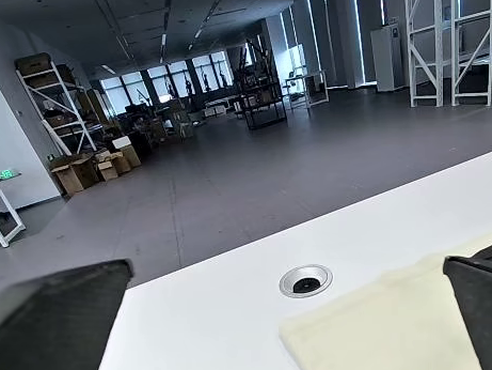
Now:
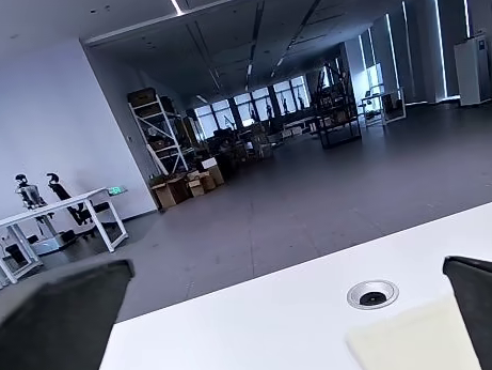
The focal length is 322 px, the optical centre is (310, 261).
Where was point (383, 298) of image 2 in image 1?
[317, 284]
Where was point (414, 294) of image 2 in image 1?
[348, 277]
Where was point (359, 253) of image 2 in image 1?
[290, 238]
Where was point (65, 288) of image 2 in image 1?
on the gripper
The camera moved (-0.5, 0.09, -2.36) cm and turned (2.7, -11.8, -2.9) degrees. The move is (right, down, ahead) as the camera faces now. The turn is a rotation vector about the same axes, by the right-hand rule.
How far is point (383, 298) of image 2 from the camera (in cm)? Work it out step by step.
Match in image 1: (317, 284)
Lens distortion: small
With the camera's turn undone = (317, 284) rotated by (-2.7, 11.8, 2.9) degrees = (383, 302)
Shift in y = 302 − 298 = 4 px, too small to triangulate
Estimated depth ≈ 39.0 cm
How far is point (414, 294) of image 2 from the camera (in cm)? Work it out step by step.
Match in image 1: (348, 277)
Lens distortion: small
With the camera's turn undone = (348, 277) rotated by (-2.7, 11.8, 2.9) degrees = (417, 297)
Shift in x = 417 − 414 = 3 px, too small to triangulate
Estimated depth ≈ 38.4 cm
